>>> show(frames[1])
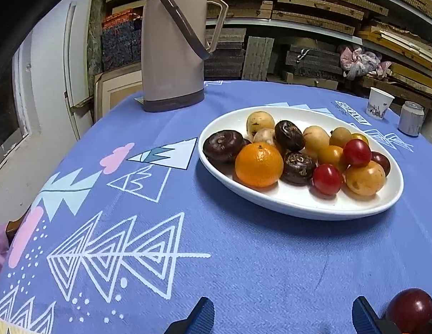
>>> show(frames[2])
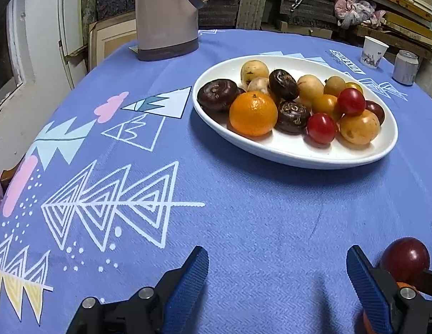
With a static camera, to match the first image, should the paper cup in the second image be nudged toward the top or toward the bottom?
toward the bottom

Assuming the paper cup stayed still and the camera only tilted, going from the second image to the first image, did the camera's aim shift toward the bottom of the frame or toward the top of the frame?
toward the top of the frame

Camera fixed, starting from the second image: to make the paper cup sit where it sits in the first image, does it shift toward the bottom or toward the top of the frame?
toward the bottom

